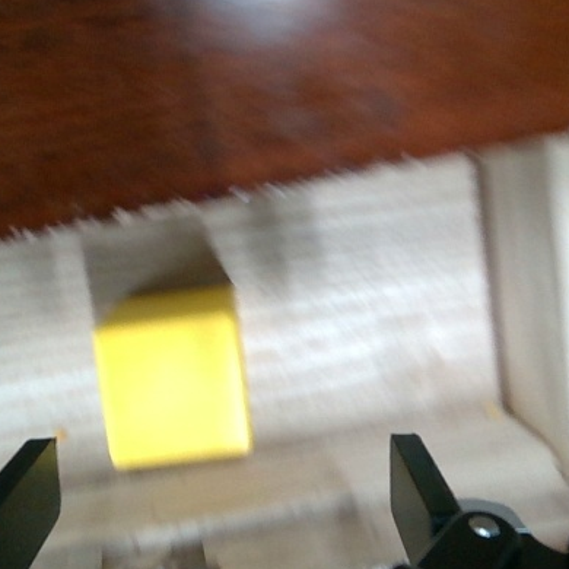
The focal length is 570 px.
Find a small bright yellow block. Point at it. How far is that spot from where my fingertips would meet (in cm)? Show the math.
Where the fingertips would meet: pixel (224, 445), depth ≈ 16.4 cm
Small bright yellow block: pixel (172, 377), depth ≈ 19.3 cm
Forward = object depth - fingertip depth = 19.3 - 16.4 = 2.9 cm
Right of the fingertips ≈ -2.0 cm
Down from the fingertips ≈ -1.3 cm
Straight-line distance = √(forward² + right² + down²) = √(2.9² + (-2.0)² + (-1.3)²) = 3.8 cm
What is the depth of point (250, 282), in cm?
24.0
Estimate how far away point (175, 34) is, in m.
0.144
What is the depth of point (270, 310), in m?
0.242
